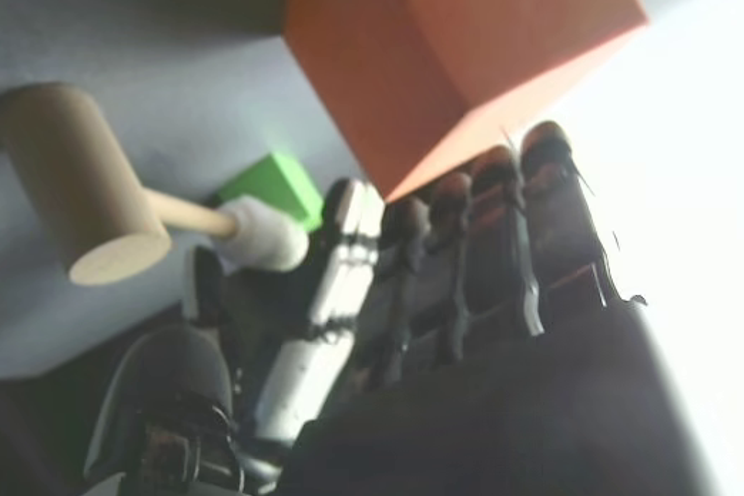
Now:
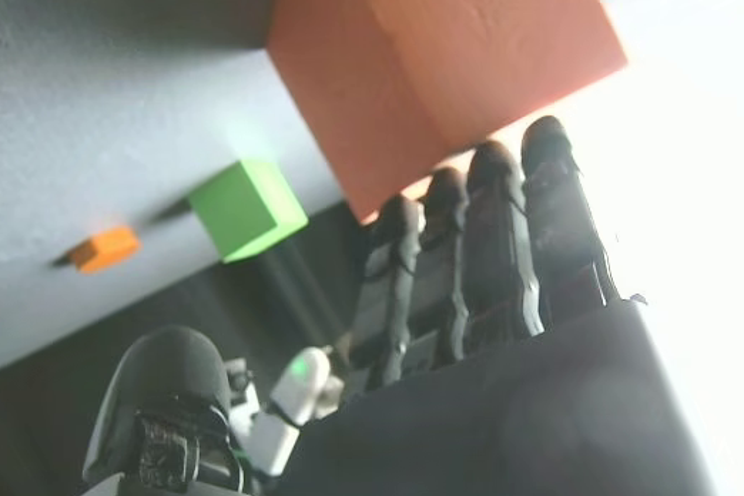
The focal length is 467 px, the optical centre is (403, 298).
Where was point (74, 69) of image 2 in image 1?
[104, 58]
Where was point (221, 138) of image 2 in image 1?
[250, 132]
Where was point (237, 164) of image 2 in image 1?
[268, 157]
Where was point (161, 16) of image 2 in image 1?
[183, 2]
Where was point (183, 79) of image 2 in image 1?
[207, 68]
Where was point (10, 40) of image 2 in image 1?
[43, 29]
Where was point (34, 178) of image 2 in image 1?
hidden
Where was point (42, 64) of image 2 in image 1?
[73, 54]
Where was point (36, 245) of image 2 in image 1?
hidden
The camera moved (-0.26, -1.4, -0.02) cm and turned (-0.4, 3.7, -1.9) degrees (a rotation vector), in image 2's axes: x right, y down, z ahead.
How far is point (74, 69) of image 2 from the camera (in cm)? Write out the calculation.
In image 1: (104, 58)
Lens distortion: small
With the camera's turn undone = (104, 58) rotated by (0.4, -3.7, 1.9) degrees = (67, 32)
Parallax in y = 32 - 69 = -37 px
Pixels from centre = 32 - 298 = -266 px
Depth = (focal length * move down - pixels from centre * move ahead) / parallax = (467 * (-1.4) - (-266) * (-0.02)) / (-37) = (-653.8 - 5.32) / (-37) = -659.12 / (-37) = 17.8 cm
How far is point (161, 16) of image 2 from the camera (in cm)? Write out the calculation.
In image 1: (183, 2)
Lens distortion: small
With the camera's turn undone = (183, 2) rotated by (0.4, -3.7, 1.9) degrees = (154, -20)
Parallax in y = -20 - 16 = -36 px
Pixels from centre = -20 - 298 = -318 px
Depth = (focal length * move down - pixels from centre * move ahead) / parallax = (467 * (-1.4) - (-318) * (-0.02)) / (-36) = (-653.8 - 6.36) / (-36) = -660.16 / (-36) = 18.3 cm
